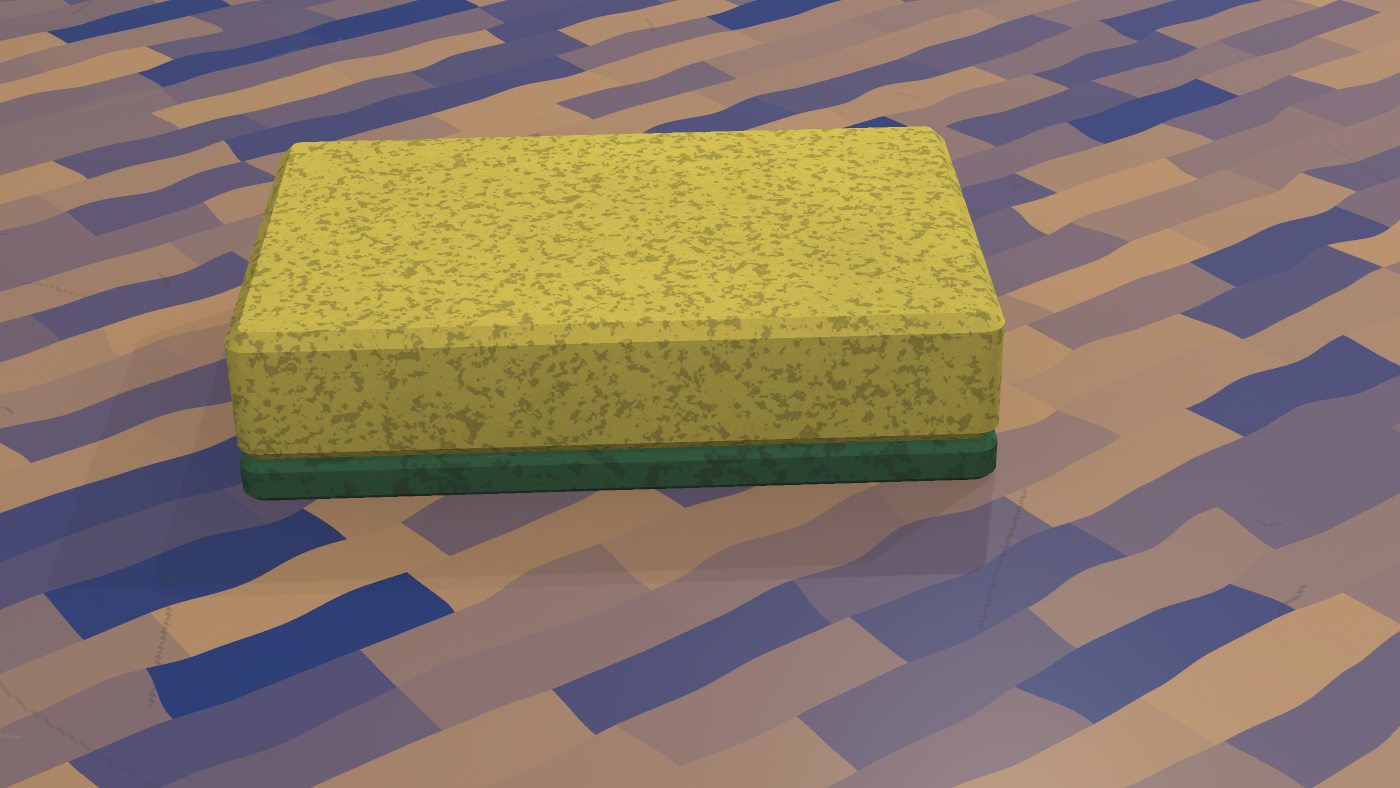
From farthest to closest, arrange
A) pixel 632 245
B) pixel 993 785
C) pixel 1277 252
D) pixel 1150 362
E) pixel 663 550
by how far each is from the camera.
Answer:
pixel 1277 252 → pixel 1150 362 → pixel 632 245 → pixel 663 550 → pixel 993 785

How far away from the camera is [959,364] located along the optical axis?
0.303m

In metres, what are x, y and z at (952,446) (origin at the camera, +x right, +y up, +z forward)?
(0.035, -0.007, 0.311)

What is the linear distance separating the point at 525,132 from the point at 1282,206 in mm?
138

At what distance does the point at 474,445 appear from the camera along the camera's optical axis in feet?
1.007

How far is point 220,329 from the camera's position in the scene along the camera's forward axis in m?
0.355

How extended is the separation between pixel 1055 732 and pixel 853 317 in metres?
0.065

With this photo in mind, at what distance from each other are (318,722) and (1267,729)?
11.1 cm

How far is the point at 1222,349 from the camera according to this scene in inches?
13.61

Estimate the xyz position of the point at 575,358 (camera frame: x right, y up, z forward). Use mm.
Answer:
(-17, 5, 301)

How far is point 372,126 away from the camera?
426 mm

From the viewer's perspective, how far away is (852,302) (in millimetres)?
305

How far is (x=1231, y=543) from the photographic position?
0.981 feet

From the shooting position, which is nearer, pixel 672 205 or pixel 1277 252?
pixel 672 205

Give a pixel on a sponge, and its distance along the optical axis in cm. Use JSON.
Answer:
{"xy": [614, 316], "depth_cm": 30.2}

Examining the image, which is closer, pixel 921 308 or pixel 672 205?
pixel 921 308

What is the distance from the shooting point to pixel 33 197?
40.0 centimetres

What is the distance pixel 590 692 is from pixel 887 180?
0.104m
